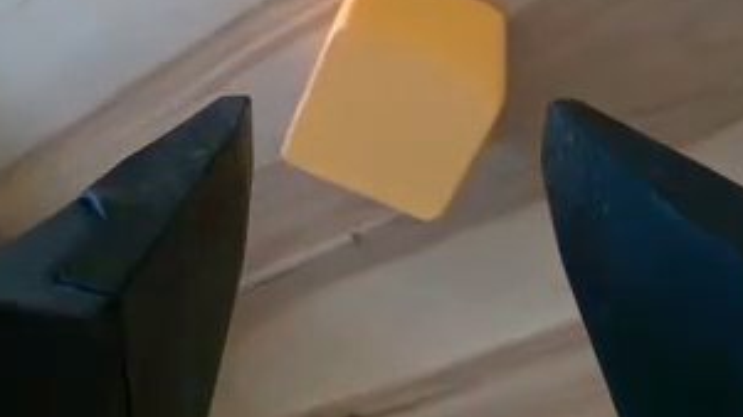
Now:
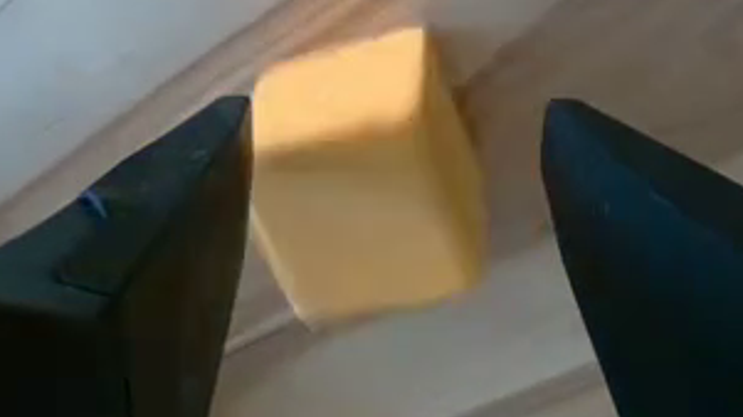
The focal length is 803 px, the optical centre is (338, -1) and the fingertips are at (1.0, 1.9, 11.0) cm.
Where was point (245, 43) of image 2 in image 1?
[281, 5]
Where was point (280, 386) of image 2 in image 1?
[296, 316]
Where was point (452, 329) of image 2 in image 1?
[454, 275]
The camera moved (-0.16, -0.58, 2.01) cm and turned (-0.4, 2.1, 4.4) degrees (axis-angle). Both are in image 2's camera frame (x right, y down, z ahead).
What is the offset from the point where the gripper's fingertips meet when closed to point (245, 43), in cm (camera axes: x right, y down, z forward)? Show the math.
Same point in image 1: (281, 5)
Lens distortion: small
With the camera's turn undone = (281, 5) rotated by (0.4, -2.1, -4.4) degrees = (252, 5)
Shift in y = 5 − 43 = -38 px
Pixels from centre = 5 − (-1) = 6 px
Depth = (focal length × move down − pixels from centre × move ahead) ÷ shift = (803 × (-0.58) − 6 × 2.01) ÷ (-38) = (-465.74 − 12.06) ÷ (-38) = -477.8 ÷ (-38) = 12.6 cm
Right of the camera = (x − centre x) × depth ÷ focal length = (245 − 338) × 12.6 ÷ 803 = -1.5 cm
Down from the camera = (y − centre y) × depth ÷ focal length = (43 − (-1)) × 12.6 ÷ 803 = 0.7 cm
Offset = (right, down, depth) − fingertips = (-1.5, 0.7, 12.6) − (1.0, 1.9, 11.0) = (-2.5, -1.2, 1.6) cm
Between the fingers? no
